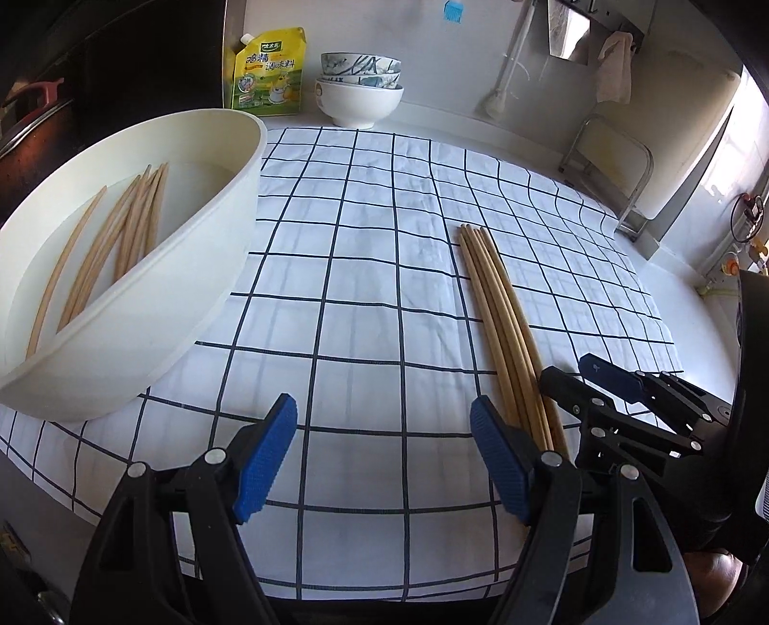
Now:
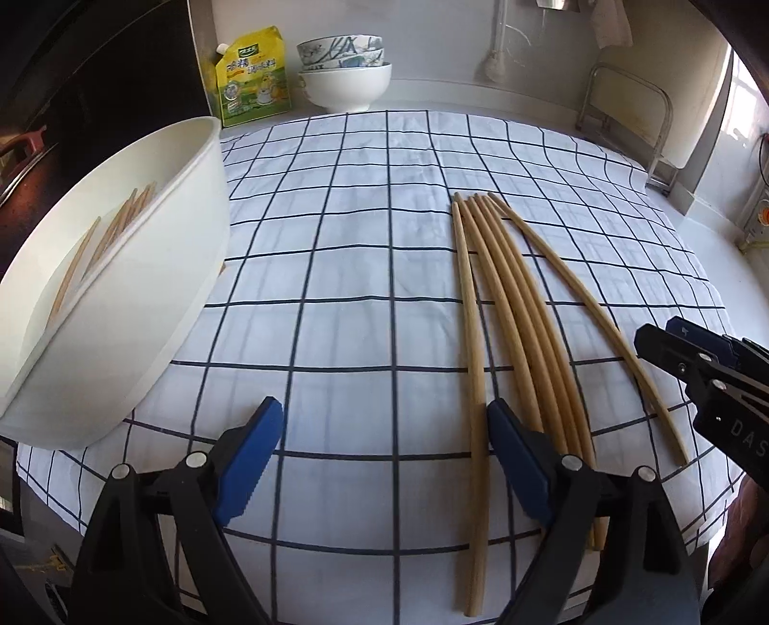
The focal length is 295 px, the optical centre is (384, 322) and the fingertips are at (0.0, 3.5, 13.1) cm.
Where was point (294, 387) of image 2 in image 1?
[318, 372]
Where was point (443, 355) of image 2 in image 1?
[440, 357]
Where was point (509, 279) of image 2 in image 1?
[492, 303]
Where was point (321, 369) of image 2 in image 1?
[342, 359]
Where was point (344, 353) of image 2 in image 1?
[361, 348]
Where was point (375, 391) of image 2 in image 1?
[387, 380]
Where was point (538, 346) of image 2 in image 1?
[512, 358]
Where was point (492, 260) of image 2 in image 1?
[481, 285]
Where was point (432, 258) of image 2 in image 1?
[431, 278]
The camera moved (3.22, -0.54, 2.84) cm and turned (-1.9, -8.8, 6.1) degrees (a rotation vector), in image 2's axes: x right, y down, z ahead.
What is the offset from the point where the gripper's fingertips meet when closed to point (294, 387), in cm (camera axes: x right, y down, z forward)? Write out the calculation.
Same point in image 1: (318, 372)
Lens distortion: small
With the camera's turn undone = (318, 372) rotated by (1.9, 8.8, -6.1) degrees = (369, 365)
Shift in x = 369 - 294 = 75 px
Pixels from centre = 369 - 384 = -15 px
Depth = (focal length * move right - pixels from centre * move ahead) / shift = (295 * 3.22 - (-15) * 2.84) / 75 = (949.9 - (-42.6)) / 75 = 992.5 / 75 = 13.2 cm
Right of the camera ~ -4.2 cm
Down from the camera ~ 3.1 cm
From the fingertips = (right, down, depth) - fingertips = (-4.2, 3.1, 13.2) - (0.0, 3.5, 13.1) = (-4.2, -0.4, 0.1) cm
Between the fingers? maybe
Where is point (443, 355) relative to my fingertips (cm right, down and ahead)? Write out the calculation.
Same point in image 1: (440, 357)
Lens distortion: small
With the camera's turn undone = (440, 357) rotated by (1.9, 8.8, -6.1) degrees = (491, 340)
Shift in x = 491 - 443 = 48 px
Pixels from centre = 491 - 384 = 107 px
Depth = (focal length * move right - pixels from centre * move ahead) / shift = (295 * 3.22 - 107 * 2.84) / 48 = (949.9 - 303.88) / 48 = 646.02 / 48 = 13.5 cm
Right of the camera = (x - centre x) * depth / focal length = (443 - 384) * 13.5 / 295 = 2.7 cm
Down from the camera = (y - centre y) * depth / focal length = (355 - 322) * 13.5 / 295 = 1.5 cm
From the fingertips = (right, down, depth) - fingertips = (2.7, 1.5, 13.5) - (0.0, 3.5, 13.1) = (2.7, -2.0, 0.4) cm
Between the fingers? maybe
